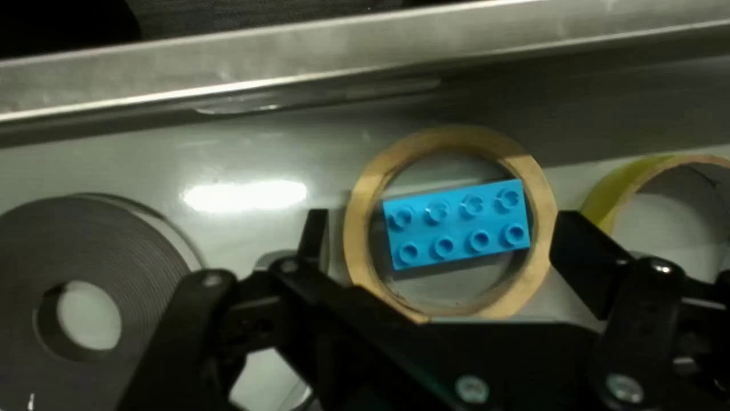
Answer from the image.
[INFO] the light-blue eight-stud toy brick located at x=458, y=223 longest dimension: 8 cm
[INFO] deeper object, the light-blue eight-stud toy brick located at x=458, y=223 vs the open drawer located at x=342, y=57: The light-blue eight-stud toy brick
[INFO] the light-blue eight-stud toy brick located at x=458, y=223 span across: 4 cm
